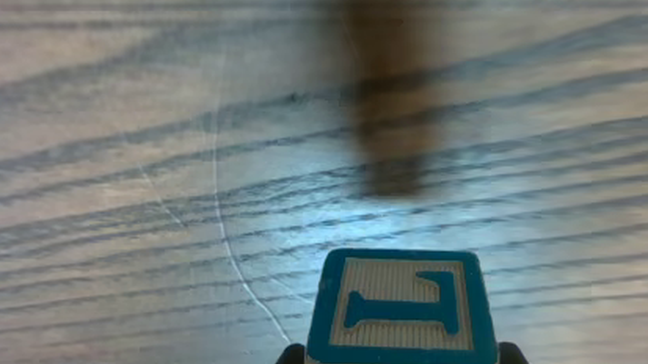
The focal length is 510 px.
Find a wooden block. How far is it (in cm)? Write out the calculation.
Pixel: (402, 352)
Opposite edges: (306, 362), (496, 362)
Span in the image = 496 − 306 = 190 px
Physical span ≈ 3.0 cm
Distance from the camera = focal length × physical span ÷ span in the image = 510 × 3.0 ÷ 190 = 8.1 cm
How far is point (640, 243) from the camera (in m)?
0.142
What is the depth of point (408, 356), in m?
0.081
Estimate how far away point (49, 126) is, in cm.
12.4
